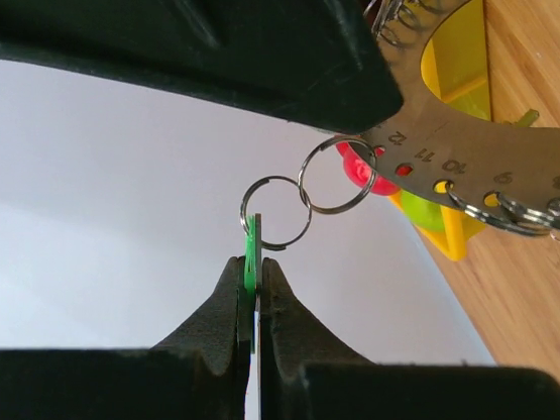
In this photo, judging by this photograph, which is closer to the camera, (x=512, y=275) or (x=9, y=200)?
(x=512, y=275)

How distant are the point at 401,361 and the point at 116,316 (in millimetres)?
492

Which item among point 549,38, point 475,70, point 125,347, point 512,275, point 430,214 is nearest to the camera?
point 549,38

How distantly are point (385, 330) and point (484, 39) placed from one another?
0.537 meters

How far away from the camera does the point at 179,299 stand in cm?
74.7

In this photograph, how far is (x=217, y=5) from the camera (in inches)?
2.85

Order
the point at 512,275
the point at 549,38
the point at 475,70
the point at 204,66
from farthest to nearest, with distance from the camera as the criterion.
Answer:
the point at 512,275 > the point at 475,70 > the point at 549,38 > the point at 204,66

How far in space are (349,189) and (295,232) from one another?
0.119 m

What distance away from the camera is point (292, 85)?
3.08 inches

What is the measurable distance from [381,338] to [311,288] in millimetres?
145

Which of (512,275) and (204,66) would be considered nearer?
(204,66)

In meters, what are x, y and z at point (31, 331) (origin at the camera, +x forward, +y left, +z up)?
(0.741, 0.437, -0.214)

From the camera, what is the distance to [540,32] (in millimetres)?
271

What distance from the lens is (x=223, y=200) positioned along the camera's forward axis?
75.7 cm

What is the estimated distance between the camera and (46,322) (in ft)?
2.436

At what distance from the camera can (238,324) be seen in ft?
0.288

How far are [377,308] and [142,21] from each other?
0.725 meters

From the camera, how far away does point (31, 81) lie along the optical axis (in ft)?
2.510

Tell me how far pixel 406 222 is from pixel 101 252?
530mm

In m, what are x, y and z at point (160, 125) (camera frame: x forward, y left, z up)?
(0.764, 0.212, 0.149)

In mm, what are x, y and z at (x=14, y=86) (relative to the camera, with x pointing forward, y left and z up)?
(765, 483, 225)

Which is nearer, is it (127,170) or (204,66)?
(204,66)

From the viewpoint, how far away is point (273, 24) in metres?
0.074
